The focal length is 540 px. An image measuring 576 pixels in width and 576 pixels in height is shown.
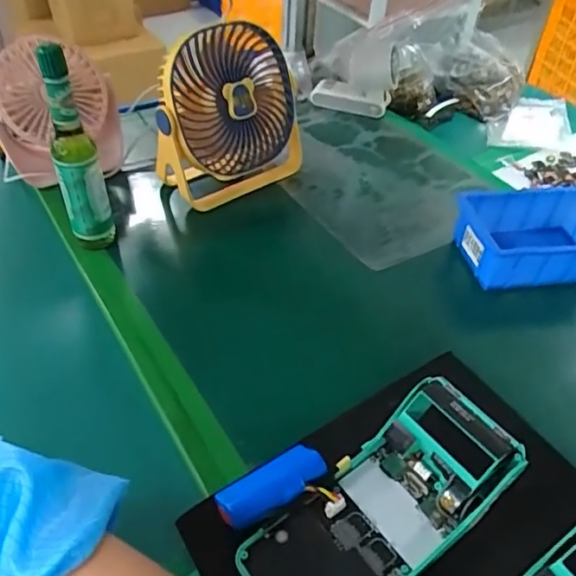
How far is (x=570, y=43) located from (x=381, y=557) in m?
2.138

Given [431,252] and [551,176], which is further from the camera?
[551,176]

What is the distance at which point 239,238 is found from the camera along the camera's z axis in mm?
580

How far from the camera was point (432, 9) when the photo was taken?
76.4 cm

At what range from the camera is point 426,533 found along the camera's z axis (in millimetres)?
327

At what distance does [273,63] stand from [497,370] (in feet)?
1.272

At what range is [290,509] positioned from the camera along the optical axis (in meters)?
0.327

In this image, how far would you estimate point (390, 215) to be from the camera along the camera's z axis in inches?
23.64

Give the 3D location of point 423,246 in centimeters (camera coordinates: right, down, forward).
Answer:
(14.3, -4.4, 56.7)

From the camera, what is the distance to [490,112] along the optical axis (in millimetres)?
786

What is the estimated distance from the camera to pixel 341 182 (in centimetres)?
64.1

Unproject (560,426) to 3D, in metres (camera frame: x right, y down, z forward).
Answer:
(0.231, 0.118, 0.454)

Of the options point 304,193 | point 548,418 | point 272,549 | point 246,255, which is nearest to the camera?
point 272,549

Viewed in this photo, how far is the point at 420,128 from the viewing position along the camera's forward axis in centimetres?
74.5

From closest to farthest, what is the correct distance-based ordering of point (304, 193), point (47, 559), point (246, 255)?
point (47, 559)
point (246, 255)
point (304, 193)

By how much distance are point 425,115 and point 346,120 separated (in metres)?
0.111

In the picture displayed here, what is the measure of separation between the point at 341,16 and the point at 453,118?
0.216 meters

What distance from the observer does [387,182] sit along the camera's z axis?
64.3cm

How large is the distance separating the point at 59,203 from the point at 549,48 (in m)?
2.031

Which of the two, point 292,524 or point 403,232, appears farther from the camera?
point 403,232

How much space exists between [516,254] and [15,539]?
43.8cm

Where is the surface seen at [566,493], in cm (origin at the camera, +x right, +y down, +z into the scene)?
(19.2, 14.2, 37.0)

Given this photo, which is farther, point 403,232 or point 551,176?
point 551,176
